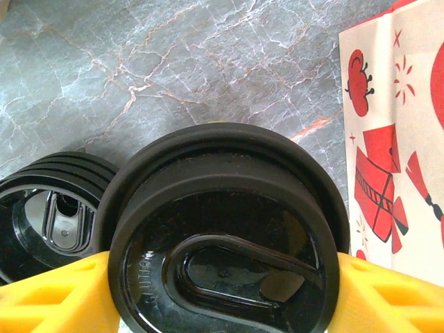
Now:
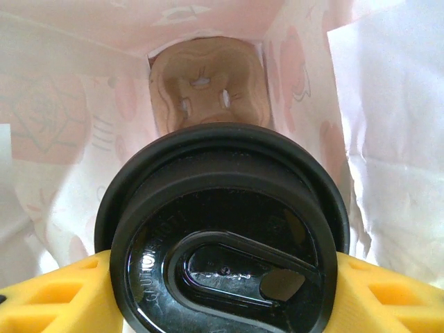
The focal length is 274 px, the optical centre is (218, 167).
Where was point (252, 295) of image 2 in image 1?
moved
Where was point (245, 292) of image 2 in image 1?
moved
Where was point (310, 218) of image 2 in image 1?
on the gripper
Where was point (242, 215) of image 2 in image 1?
moved
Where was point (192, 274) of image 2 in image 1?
moved
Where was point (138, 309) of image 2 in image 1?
moved
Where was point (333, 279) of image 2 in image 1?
on the gripper
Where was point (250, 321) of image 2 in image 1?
moved
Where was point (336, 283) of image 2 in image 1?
on the gripper
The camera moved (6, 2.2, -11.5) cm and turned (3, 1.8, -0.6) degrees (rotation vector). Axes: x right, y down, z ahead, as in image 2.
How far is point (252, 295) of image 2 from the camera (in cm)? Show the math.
Match in image 1: it moved, so can't triangulate
Depth by eye ≈ 8.6 cm
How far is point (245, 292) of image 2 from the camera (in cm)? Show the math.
Match in image 1: it moved, so can't triangulate
Depth by eye ≈ 8.6 cm
